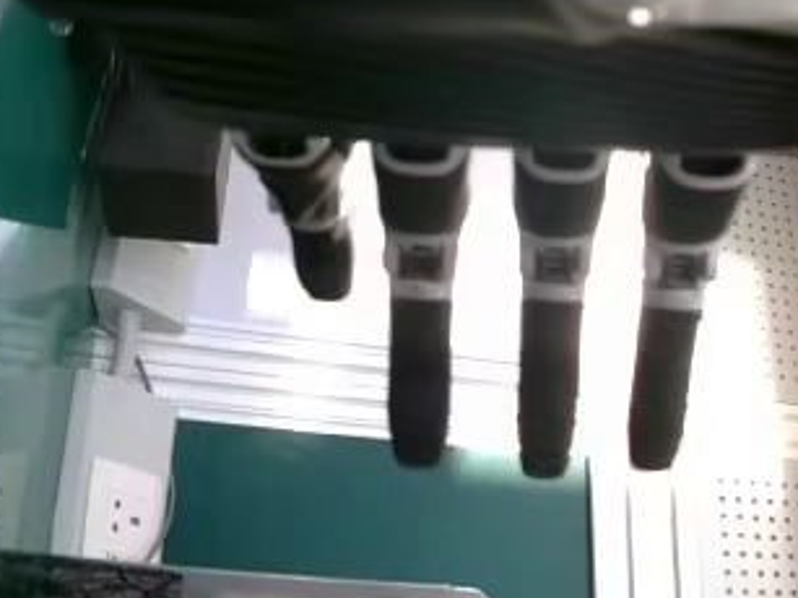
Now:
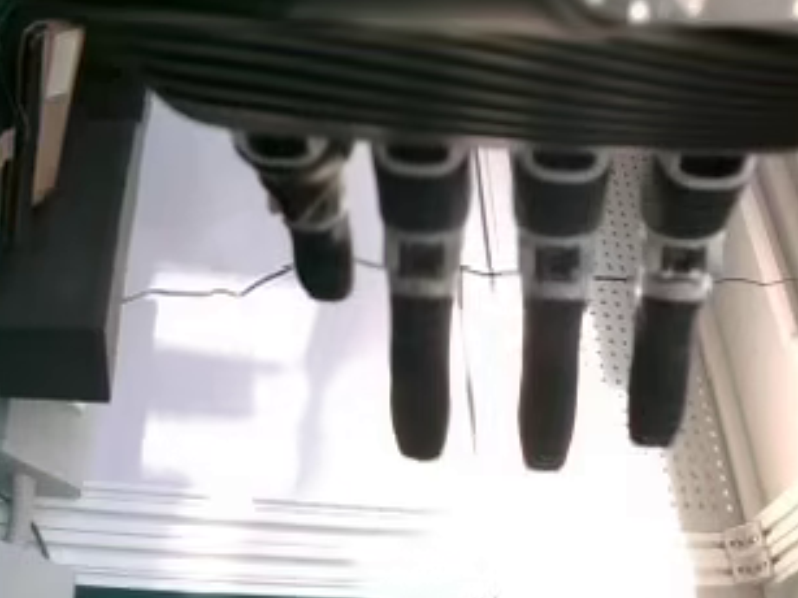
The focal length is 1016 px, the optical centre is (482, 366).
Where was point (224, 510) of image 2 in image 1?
[324, 353]
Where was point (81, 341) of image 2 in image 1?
[191, 185]
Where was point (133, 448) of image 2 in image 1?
[238, 288]
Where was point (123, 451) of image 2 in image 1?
[228, 290]
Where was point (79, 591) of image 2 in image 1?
[180, 425]
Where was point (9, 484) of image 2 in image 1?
[114, 319]
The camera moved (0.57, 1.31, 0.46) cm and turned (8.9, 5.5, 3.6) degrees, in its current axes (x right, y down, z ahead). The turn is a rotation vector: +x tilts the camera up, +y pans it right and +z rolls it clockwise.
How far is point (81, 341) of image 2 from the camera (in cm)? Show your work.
In image 1: (191, 185)
Lens distortion: too large to triangulate
Depth by eye ≈ 85.6 cm
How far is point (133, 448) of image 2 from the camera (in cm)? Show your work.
In image 1: (238, 288)
Lens distortion: too large to triangulate
Depth by eye ≈ 109.1 cm
